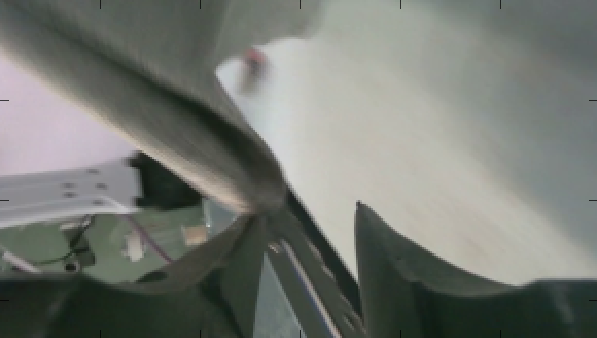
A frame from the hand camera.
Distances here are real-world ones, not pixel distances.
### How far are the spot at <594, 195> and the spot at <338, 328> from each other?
That's roughly 249 millimeters.

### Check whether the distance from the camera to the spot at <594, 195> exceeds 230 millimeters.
No.

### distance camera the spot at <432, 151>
177 millimeters, roughly.

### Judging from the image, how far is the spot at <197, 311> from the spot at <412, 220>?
I'd say 164 millimeters.

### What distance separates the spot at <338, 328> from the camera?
It's roughly 310 millimeters from the lens.

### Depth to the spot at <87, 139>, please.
Approximately 694 millimeters.

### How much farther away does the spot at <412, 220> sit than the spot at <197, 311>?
The spot at <412, 220> is 139 millimeters farther back.

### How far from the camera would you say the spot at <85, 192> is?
Approximately 368 millimeters.

